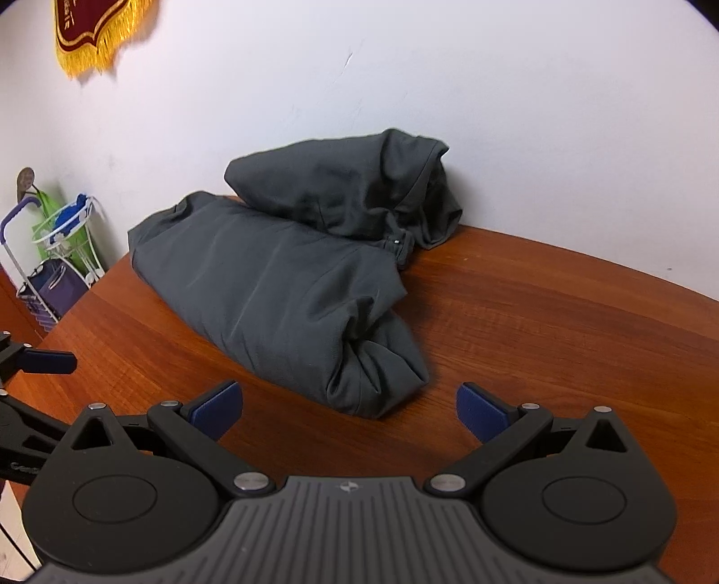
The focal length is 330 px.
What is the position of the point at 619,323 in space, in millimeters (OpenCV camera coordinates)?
(330, 20, 318)

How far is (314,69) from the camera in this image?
1.398 ft

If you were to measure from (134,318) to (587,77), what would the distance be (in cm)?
71.9

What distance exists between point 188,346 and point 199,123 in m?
0.494

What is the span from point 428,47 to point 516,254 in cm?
30.8

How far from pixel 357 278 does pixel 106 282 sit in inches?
20.83

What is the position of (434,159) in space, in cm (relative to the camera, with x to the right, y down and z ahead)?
(9.8, -17.2, 36.0)

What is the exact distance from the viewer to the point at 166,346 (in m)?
0.403

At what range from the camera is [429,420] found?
288 mm

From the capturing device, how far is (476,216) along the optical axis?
0.474 meters

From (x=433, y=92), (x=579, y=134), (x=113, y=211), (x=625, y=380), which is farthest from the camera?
(x=113, y=211)

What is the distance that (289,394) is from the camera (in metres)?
0.334

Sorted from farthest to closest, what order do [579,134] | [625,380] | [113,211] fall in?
[113,211]
[579,134]
[625,380]

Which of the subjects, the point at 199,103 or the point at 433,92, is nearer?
the point at 433,92

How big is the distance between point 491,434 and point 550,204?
42.2cm

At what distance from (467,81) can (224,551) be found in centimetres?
48.2

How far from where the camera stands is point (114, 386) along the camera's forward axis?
36.0cm

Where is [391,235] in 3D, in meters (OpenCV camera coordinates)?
(0.052, -0.092, 0.426)

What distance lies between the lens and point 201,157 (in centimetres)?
65.7

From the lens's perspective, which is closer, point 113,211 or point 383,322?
point 383,322

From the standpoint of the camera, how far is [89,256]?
1154 mm

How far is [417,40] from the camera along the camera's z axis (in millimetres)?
335

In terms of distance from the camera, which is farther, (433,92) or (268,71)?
(268,71)
